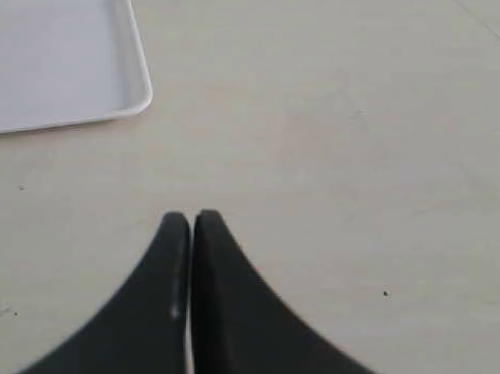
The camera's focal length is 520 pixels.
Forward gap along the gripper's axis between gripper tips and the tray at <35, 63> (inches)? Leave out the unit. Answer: 15.6
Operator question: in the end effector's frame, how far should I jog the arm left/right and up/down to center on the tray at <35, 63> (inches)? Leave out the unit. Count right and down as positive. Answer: (-6.0, 2.5)
